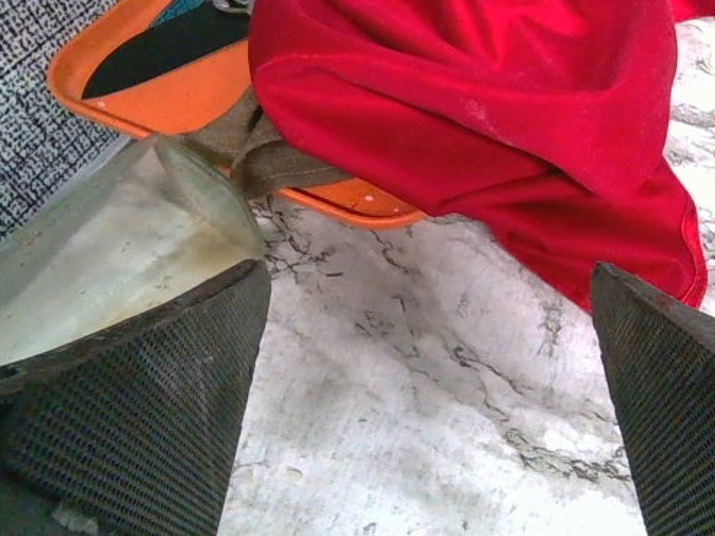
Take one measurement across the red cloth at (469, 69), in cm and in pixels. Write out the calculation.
Real size ≈ 17.1 cm
Endpoints: (249, 46), (670, 90)
Size in the image = √((670 − 249)² + (90 − 46)²) = 423 px
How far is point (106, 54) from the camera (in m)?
0.306
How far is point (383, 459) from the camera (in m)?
0.201
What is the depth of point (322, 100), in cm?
22.3
